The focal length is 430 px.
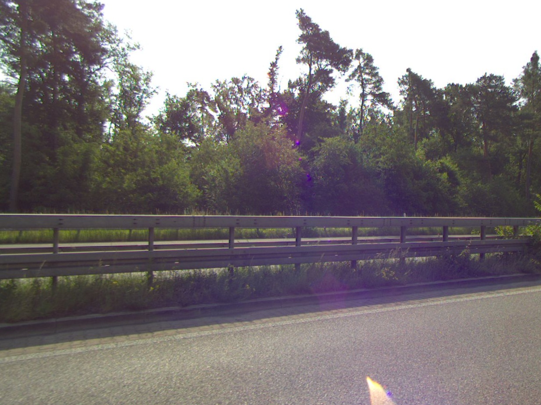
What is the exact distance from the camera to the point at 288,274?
7508 millimetres

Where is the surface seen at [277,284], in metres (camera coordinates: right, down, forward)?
(0.14, 1.34, 7.32)

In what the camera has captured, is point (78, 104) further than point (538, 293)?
Yes

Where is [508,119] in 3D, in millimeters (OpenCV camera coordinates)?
(27624, -9332, 47658)

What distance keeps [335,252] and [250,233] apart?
13532 millimetres

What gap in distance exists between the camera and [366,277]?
25.0ft

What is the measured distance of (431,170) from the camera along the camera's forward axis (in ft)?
138

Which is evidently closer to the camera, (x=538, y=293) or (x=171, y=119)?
(x=538, y=293)

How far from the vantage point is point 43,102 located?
38.1m

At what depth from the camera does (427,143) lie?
67186 mm

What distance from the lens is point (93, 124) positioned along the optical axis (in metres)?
47.4

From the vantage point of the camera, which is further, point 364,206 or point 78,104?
point 78,104

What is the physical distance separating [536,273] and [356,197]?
28.1 m

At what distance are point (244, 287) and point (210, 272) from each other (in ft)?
3.19

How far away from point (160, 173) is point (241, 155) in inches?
269

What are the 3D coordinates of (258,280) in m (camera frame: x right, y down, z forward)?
(-0.18, 1.21, 6.97)

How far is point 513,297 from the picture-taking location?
7.14 meters

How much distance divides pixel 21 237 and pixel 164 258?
13639 mm

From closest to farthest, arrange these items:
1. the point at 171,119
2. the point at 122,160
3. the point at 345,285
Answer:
the point at 345,285
the point at 122,160
the point at 171,119

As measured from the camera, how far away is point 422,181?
41.4 meters

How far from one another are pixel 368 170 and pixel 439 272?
106ft

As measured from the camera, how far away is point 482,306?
639cm

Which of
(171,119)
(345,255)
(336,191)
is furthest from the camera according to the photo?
(171,119)
